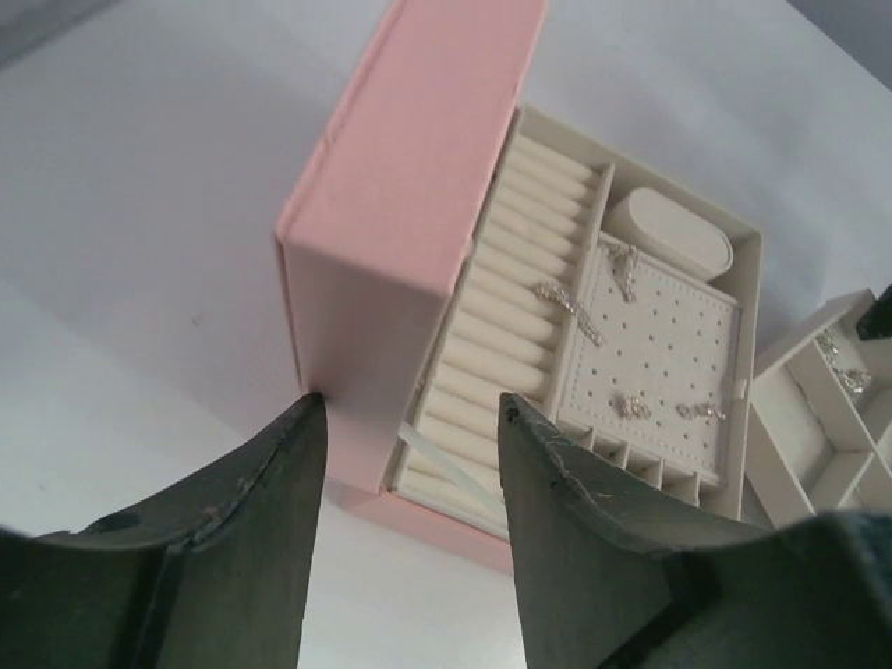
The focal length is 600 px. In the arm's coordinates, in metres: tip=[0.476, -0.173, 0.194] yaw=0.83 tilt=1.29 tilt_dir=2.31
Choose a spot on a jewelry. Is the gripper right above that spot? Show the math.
Jewelry: at (547, 291)
Where the gripper would land: (384, 434)
Error right in the image ≈ 0.102 m
Error up in the image ≈ 0.097 m
Image right, in the arm's axes = (cos(yaw), sin(yaw)) = (cos(0.83), sin(0.83)) = (0.675, 0.738)
Image up, in the arm's axes = (-sin(yaw), cos(yaw)) = (-0.738, 0.675)
Move = error right × image right + error up × image up = 0.102 × (0.675, 0.738) + 0.097 × (-0.738, 0.675) = (-0.003, 0.141) m
Target = tip + move = (0.476, -0.173) + (-0.003, 0.141) = (0.473, -0.032) m
Distance to move = √((-0.003)² + 0.141²) = 0.141 m
Lined up (within 0.02 m)? 0.141 ≥ 0.02, so no
